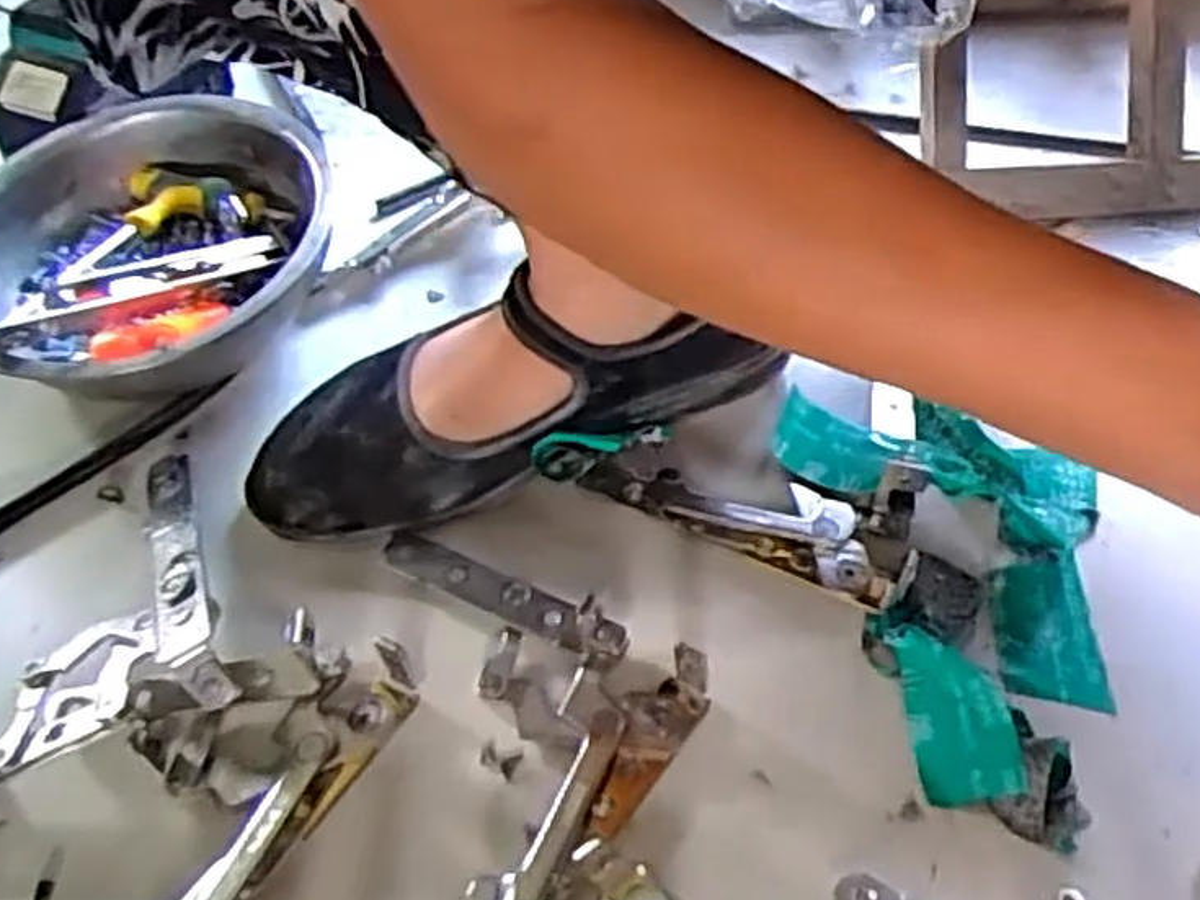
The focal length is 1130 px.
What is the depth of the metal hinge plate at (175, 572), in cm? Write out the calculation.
Opposite edges: (169, 453), (183, 663)
Physical span ~ 8.3 cm
Span in pixels = sqrt((183 - 169)**2 + (663 - 453)**2) = 210 px
Distance = focal length * physical span / span in pixels = 1130 * 8.3 / 210 = 44.7 cm
